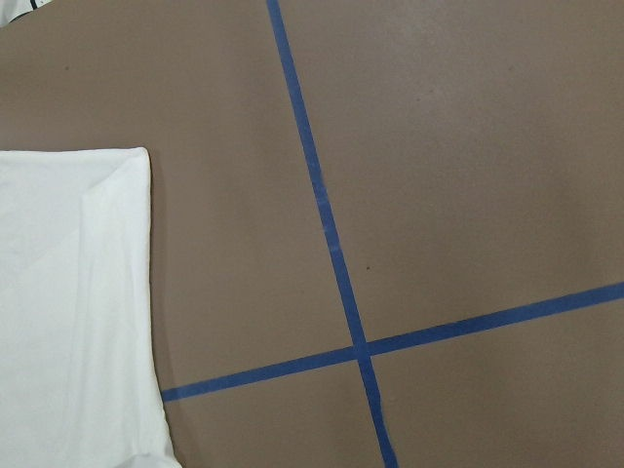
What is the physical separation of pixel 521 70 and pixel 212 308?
293 millimetres

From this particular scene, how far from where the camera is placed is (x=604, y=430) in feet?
0.926

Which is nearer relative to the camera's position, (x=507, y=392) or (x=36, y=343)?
(x=507, y=392)

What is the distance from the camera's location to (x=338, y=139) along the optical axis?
0.350 meters

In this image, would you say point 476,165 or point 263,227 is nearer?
point 476,165

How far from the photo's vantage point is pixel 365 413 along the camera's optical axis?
32.6cm

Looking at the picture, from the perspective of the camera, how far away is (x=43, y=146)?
0.437 meters

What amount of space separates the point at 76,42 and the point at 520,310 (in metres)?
0.459

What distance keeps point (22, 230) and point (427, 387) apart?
394 mm

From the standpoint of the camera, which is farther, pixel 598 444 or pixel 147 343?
pixel 147 343

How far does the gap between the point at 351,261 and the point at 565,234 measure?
0.146 metres

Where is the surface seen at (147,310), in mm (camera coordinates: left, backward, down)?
(140, -381, 66)

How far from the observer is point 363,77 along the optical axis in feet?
1.146

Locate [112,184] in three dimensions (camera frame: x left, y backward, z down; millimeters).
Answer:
(179, -403, -43)

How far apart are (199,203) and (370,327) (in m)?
0.174

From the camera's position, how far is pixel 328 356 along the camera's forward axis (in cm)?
33.7

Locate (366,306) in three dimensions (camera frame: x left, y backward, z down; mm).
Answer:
(-39, -332, 55)

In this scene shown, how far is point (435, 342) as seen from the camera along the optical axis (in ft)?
1.038

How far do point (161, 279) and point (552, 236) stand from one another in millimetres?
304

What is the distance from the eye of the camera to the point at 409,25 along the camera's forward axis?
34.2 centimetres

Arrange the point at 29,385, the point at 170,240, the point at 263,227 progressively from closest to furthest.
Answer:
the point at 263,227 < the point at 170,240 < the point at 29,385

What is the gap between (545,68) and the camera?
12.26 inches

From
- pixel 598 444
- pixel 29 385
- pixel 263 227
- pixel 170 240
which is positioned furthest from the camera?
pixel 29 385
